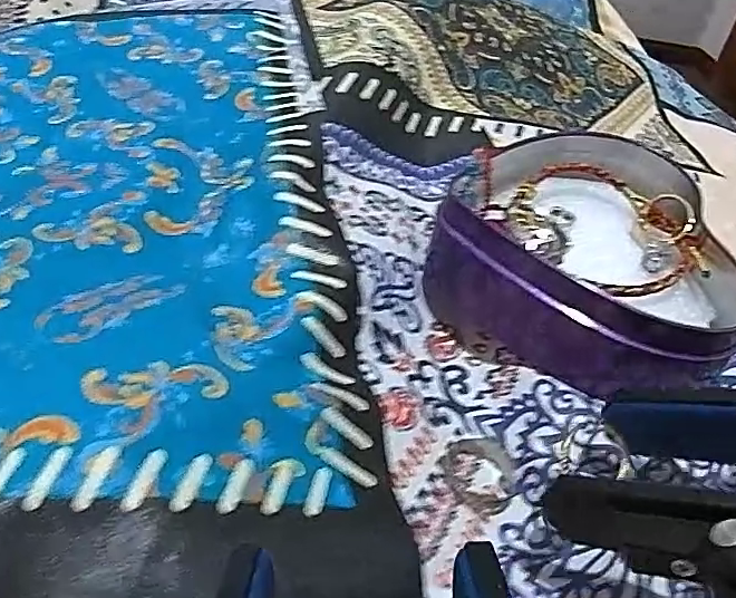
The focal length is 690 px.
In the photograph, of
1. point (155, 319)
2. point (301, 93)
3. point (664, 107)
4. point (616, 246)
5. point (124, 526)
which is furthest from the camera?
point (664, 107)

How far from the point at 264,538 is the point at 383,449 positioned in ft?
0.149

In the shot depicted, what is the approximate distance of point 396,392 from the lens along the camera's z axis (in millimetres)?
188

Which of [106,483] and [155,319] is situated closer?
[106,483]

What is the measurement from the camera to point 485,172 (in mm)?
210

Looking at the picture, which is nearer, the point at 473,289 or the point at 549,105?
the point at 473,289

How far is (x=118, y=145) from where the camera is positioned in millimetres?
232

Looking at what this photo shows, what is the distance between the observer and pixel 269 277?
196 millimetres

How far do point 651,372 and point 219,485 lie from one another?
0.393ft

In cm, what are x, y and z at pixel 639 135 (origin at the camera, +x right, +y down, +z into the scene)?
(14.7, -9.3, 34.9)

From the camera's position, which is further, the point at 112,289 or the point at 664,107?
the point at 664,107

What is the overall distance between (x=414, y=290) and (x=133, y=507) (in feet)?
0.396

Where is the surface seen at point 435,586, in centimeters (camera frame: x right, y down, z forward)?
(1.6, 6.6, 14.8)

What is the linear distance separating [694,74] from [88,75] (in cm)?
229.9

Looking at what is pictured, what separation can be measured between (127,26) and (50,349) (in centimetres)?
20.4

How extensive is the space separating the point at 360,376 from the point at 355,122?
107 mm

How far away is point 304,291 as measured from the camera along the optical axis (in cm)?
19.1

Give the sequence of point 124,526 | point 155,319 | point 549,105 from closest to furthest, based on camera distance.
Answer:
point 124,526, point 155,319, point 549,105

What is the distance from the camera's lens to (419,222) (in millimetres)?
244

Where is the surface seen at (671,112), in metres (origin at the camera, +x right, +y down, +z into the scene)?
(0.193, -0.125, 0.401)

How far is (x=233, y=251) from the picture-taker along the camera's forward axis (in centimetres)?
20.3

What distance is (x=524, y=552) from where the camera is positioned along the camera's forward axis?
0.163m

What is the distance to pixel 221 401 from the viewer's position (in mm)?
153
